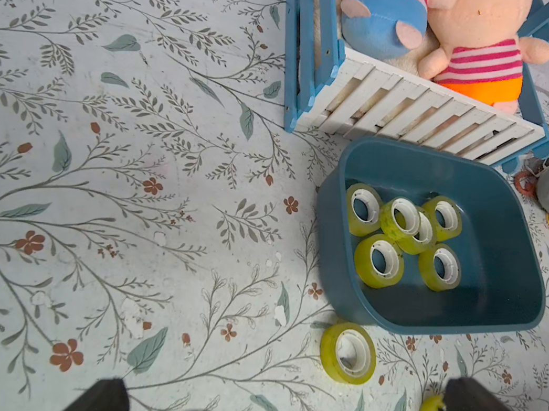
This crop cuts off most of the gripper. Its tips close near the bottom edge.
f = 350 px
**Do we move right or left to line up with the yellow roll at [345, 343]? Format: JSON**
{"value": "right"}

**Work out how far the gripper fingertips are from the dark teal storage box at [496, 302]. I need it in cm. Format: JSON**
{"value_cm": 38.9}

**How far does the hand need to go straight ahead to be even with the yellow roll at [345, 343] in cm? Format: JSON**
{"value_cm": 16.8}

